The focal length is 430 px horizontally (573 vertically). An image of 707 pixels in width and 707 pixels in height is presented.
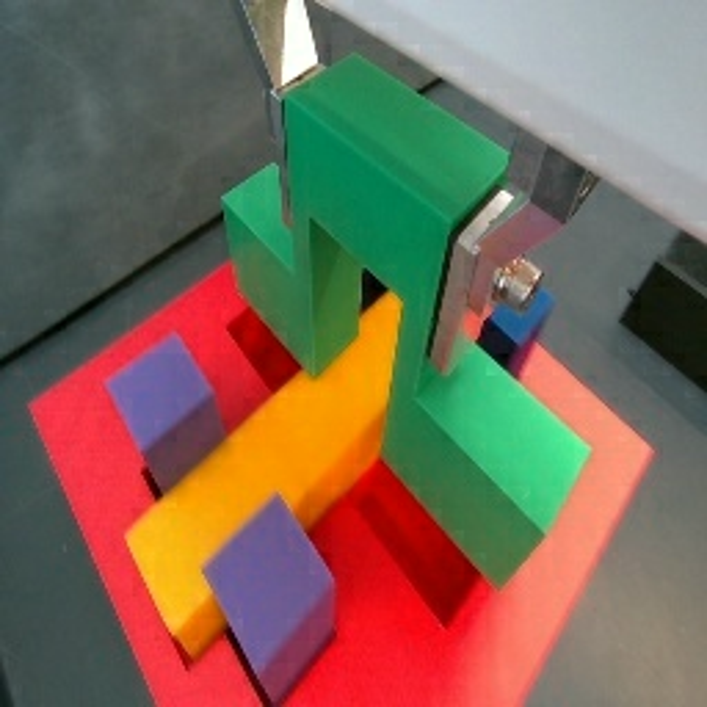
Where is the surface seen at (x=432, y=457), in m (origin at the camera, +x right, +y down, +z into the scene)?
(0.032, 0.027, 0.157)

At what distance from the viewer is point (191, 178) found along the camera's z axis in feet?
1.152

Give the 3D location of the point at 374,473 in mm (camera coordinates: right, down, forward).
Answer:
(17, 50, 249)

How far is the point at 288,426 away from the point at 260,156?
25.4cm

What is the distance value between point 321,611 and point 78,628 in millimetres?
160

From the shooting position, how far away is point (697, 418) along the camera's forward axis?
0.294 metres

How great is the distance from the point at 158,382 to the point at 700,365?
0.349 metres

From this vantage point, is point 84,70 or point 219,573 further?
point 84,70

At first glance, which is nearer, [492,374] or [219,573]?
[219,573]

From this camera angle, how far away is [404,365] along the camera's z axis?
146 mm

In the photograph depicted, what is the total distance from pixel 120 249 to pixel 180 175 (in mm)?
66

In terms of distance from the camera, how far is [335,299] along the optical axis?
18.7 centimetres

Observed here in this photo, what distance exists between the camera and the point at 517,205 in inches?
3.84

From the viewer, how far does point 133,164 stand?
32.8 centimetres

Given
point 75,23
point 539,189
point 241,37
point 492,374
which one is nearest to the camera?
point 539,189

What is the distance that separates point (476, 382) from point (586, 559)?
9.7 cm

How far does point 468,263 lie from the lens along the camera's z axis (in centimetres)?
10.8

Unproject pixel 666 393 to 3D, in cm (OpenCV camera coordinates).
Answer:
(22.8, 2.0, 30.4)

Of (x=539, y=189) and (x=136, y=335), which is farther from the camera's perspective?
(x=136, y=335)

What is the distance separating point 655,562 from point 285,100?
27.3 centimetres

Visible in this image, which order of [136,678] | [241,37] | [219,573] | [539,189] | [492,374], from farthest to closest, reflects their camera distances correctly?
1. [241,37]
2. [136,678]
3. [492,374]
4. [219,573]
5. [539,189]

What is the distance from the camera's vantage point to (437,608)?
22.2 centimetres

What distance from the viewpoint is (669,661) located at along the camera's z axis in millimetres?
223
